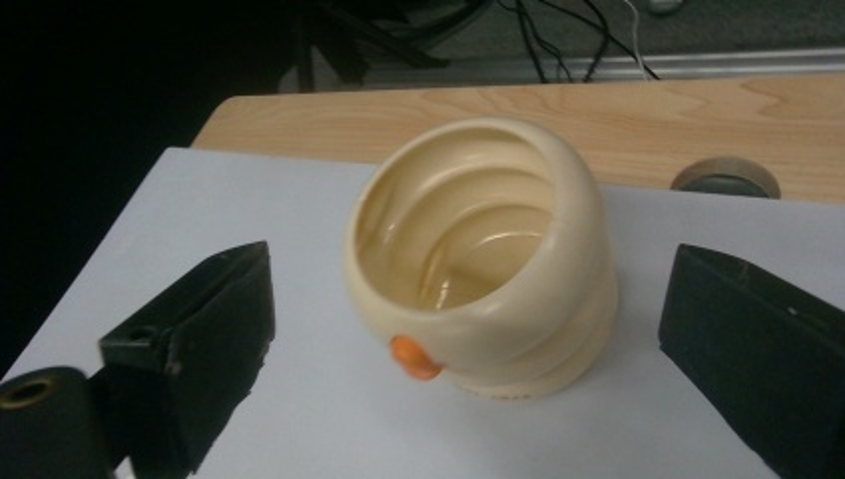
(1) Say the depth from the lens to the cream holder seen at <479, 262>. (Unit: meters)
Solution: 0.237 meters.
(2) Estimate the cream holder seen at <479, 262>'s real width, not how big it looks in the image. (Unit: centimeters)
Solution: 9.3 centimeters.
